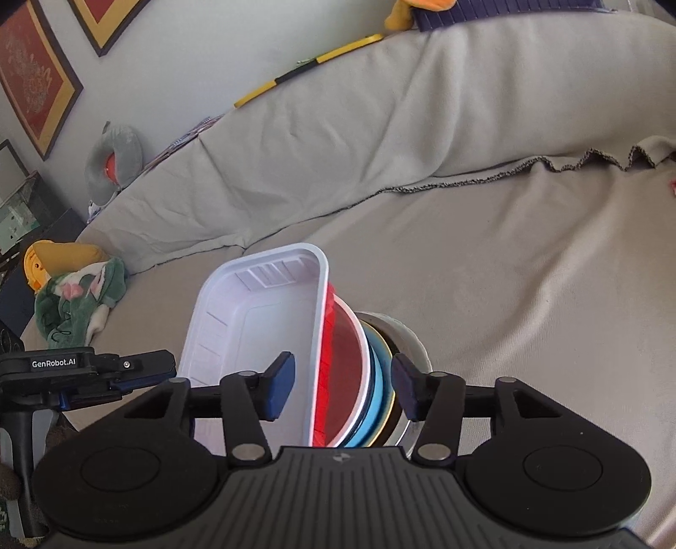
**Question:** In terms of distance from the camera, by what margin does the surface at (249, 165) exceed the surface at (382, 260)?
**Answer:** 20.3cm

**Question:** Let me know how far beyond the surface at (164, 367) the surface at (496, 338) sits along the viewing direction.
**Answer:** 7.2cm

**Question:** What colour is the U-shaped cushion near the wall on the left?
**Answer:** The U-shaped cushion is grey.

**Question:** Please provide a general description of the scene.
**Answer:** A gripper is positioned in front of a group of nested containers, including a rectangular tray and several round bowls or plates, resting on a fabric-covered surface that resembles a sofa. Soft items lie to the left, and framed pictures hang on the wall behind.

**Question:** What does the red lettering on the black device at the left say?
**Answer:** The lettering is white; it reads "GenRobot.AI".

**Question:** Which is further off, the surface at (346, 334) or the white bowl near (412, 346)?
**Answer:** The white bowl near (412, 346)

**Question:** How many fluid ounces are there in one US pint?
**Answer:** 16 US fluid ounces

